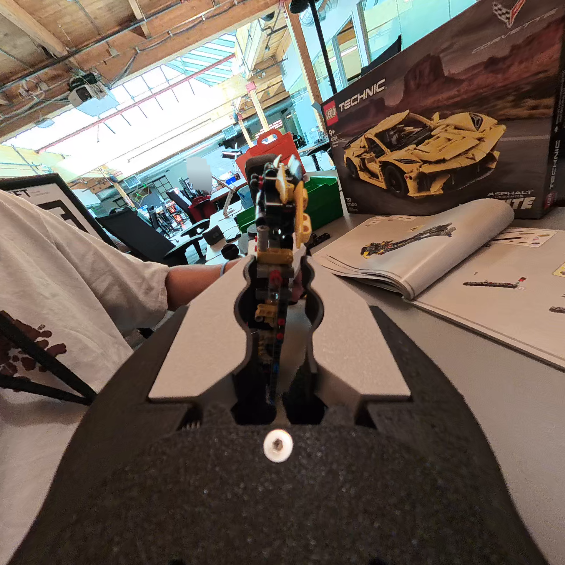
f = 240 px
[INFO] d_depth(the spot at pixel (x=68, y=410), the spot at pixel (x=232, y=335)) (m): 0.16
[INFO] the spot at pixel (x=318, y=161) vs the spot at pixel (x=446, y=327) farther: spot at pixel (x=318, y=161)
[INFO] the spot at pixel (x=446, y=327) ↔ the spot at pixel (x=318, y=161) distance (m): 5.16
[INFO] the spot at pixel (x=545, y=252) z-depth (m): 0.27
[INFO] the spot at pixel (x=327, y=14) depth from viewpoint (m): 5.00
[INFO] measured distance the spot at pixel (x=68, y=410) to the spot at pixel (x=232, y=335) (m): 0.28
